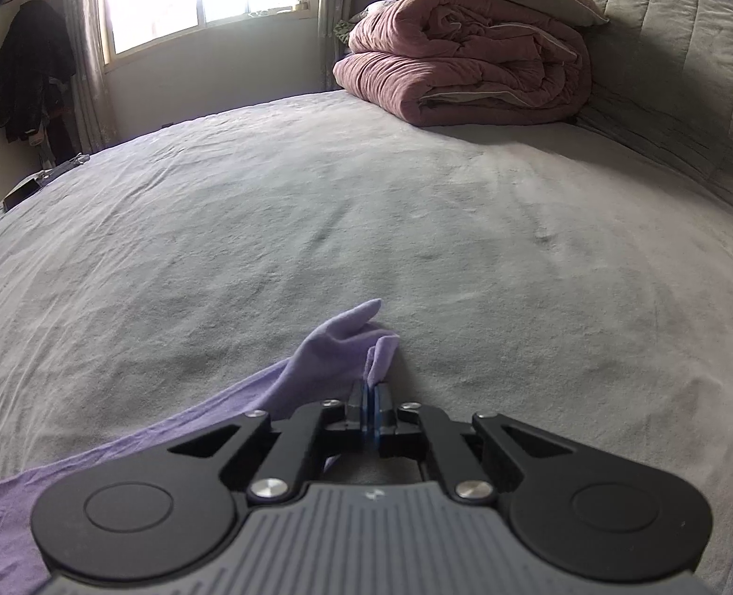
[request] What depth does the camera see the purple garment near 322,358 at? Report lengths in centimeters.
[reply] 16.4 cm
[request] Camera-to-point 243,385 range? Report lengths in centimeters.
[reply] 17.1 cm
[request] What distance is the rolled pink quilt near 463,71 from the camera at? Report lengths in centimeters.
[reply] 56.3 cm
